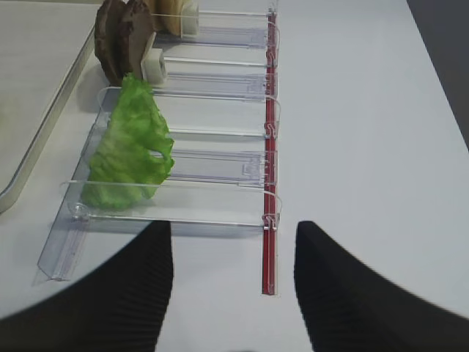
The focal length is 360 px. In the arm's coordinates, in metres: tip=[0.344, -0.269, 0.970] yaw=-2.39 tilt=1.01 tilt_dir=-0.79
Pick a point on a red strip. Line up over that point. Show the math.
Red strip: at (270, 250)
Going straight down, the gripper lands at: (246, 338)
Gap right in the picture ≈ 0.021 m
Gap up in the picture ≈ 0.067 m
Picture right, in the arm's axes = (cos(yaw), sin(yaw)) = (cos(-2.39), sin(-2.39)) = (-0.731, -0.683)
Picture up, in the arm's axes = (-sin(yaw), cos(yaw)) = (0.683, -0.731)
Move = gap right · picture right + gap up · picture up = 0.021 · (-0.731, -0.683) + 0.067 · (0.683, -0.731) = (0.030, -0.063) m
Target = tip + move = (0.344, -0.269) + (0.030, -0.063) = (0.374, -0.332) m
Distance to move = √(0.030² + (-0.063)²) = 0.070 m
Lined up before the move (within 0.02 m)? 0.070 ≥ 0.02, so no
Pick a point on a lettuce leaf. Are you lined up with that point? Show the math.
Lettuce leaf: at (128, 150)
Going straight down, the gripper lands at: (246, 338)
Gap right in the picture ≈ -0.092 m
Gap up in the picture ≈ 0.130 m
Picture right, in the arm's axes = (cos(yaw), sin(yaw)) = (cos(-2.39), sin(-2.39)) = (-0.731, -0.683)
Picture up, in the arm's axes = (-sin(yaw), cos(yaw)) = (0.683, -0.731)
Move = gap right · picture right + gap up · picture up = -0.092 · (-0.731, -0.683) + 0.130 · (0.683, -0.731) = (0.156, -0.032) m
Target = tip + move = (0.344, -0.269) + (0.156, -0.032) = (0.500, -0.301) m
Distance to move = √(0.156² + (-0.032)²) = 0.159 m
Lined up (within 0.02 m)? 0.159 ≥ 0.02, so no
